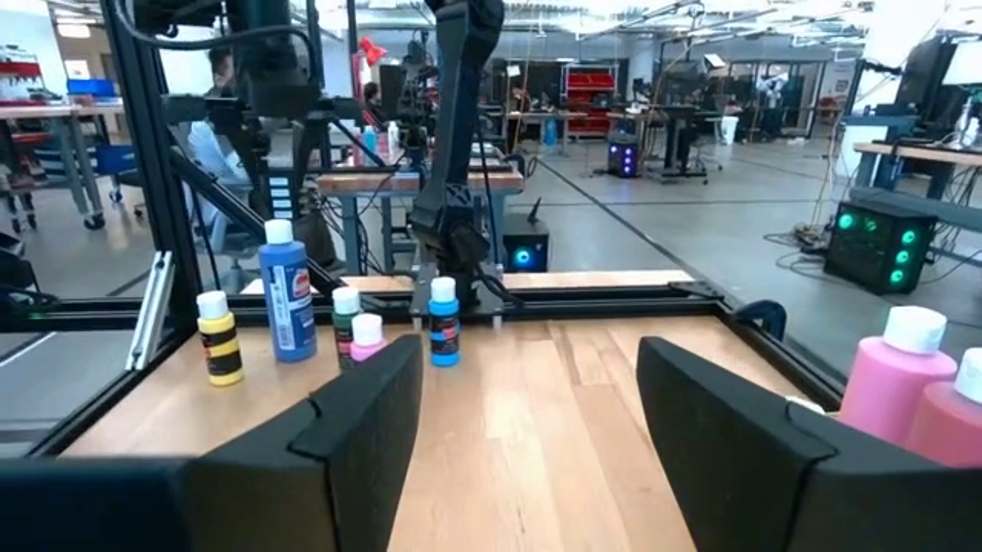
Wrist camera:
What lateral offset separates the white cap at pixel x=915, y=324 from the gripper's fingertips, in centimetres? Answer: Right by 25.3 cm.
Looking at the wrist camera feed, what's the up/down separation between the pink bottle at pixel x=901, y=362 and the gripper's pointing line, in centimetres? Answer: Down by 10.5 cm.
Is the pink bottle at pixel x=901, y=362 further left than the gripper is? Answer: No.
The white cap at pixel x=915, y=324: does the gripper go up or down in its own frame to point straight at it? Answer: Down.
